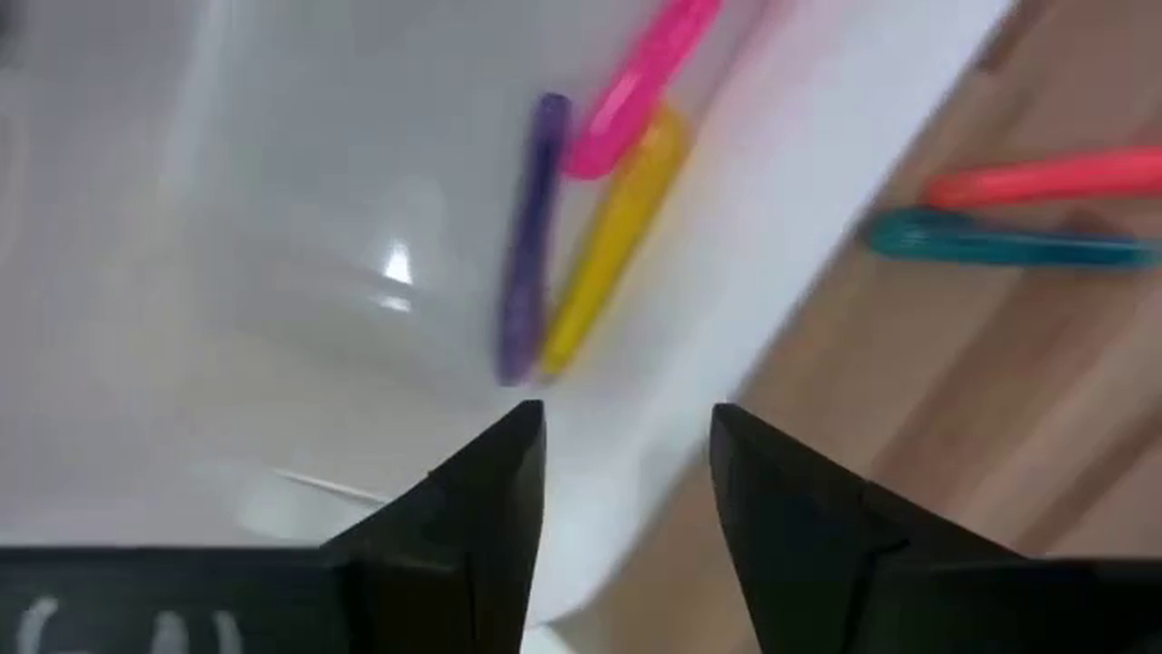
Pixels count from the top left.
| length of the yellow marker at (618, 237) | 9 centimetres |
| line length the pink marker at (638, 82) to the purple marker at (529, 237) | 5 centimetres |
